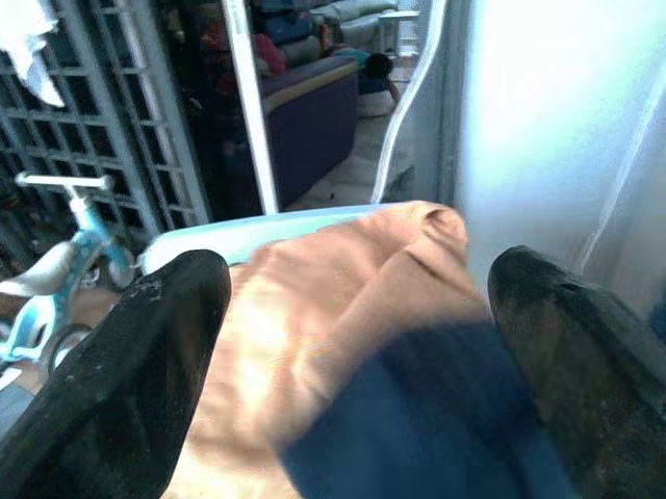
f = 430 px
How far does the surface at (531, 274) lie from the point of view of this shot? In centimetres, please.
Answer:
Its depth is about 8.7 centimetres.
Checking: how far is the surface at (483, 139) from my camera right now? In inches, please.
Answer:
Close to 32.4 inches.
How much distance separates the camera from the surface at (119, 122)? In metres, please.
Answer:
Around 1.087 metres.
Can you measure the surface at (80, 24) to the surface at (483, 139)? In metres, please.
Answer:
approx 0.953 metres
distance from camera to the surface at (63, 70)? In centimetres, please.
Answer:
108.3 centimetres from the camera.
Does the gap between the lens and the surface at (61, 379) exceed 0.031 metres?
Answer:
Yes
